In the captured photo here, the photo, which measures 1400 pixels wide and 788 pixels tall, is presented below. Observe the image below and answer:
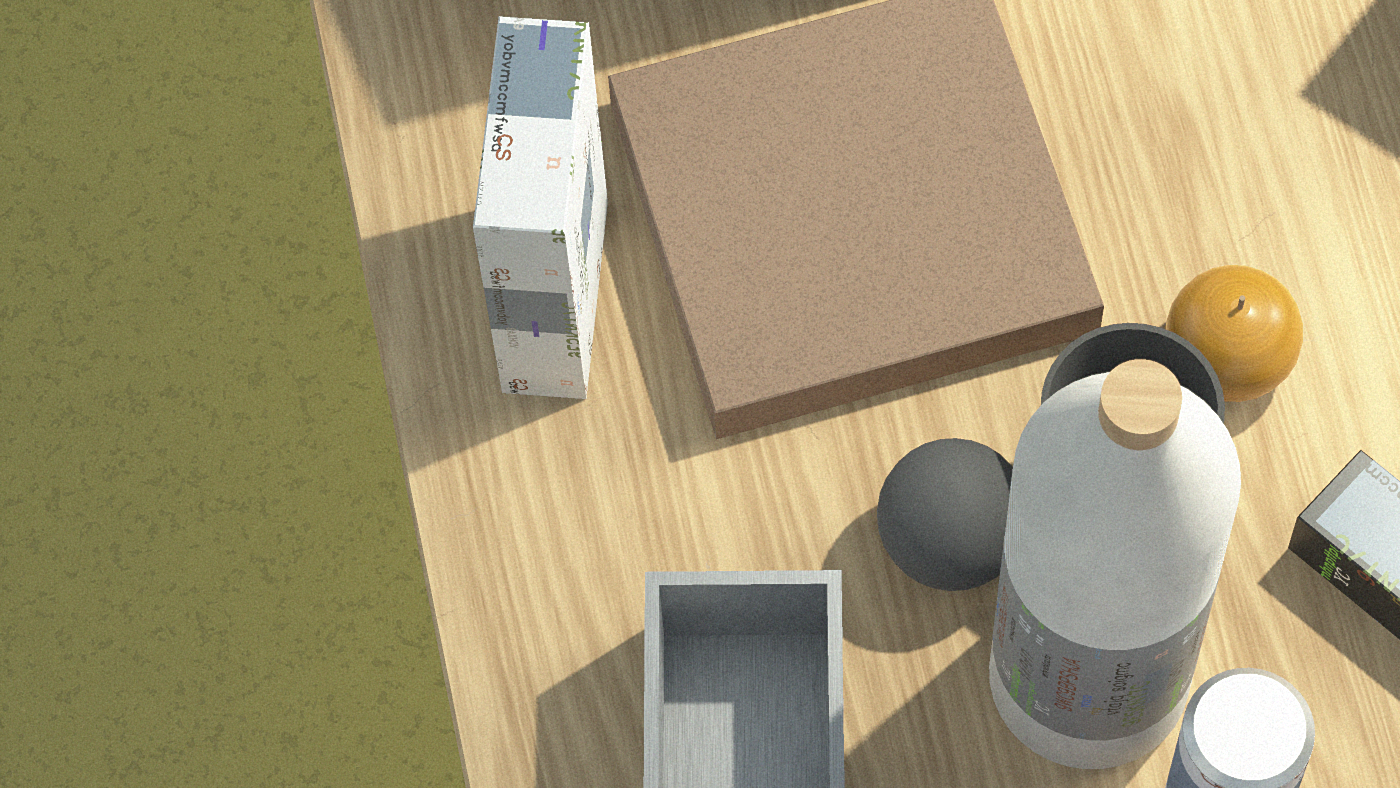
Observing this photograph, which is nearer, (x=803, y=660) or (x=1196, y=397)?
(x=1196, y=397)

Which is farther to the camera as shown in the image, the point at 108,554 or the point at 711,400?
the point at 108,554

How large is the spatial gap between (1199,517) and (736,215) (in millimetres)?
366

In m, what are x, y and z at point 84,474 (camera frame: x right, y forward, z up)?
(-0.413, 2.767, -0.054)

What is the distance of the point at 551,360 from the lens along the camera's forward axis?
1.83m

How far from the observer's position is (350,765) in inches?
105.61

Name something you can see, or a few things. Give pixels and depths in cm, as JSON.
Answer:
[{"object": "bottle", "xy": [1110, 564], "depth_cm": 157.1}]

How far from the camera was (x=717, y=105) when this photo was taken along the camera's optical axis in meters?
1.89

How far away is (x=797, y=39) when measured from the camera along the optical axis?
1.90 metres

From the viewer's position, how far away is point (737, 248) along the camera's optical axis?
185.6cm

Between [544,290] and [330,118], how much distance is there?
1.14 metres

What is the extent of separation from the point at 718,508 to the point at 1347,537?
0.28 meters

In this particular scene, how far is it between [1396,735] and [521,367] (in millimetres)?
417

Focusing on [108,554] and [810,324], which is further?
[108,554]

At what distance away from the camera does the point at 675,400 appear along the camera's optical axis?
186.2 cm

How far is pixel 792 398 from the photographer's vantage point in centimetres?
183.6

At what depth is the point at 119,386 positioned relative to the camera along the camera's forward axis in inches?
109.92

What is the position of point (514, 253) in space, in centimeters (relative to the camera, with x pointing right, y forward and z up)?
(-7.8, 172.4, 5.9)
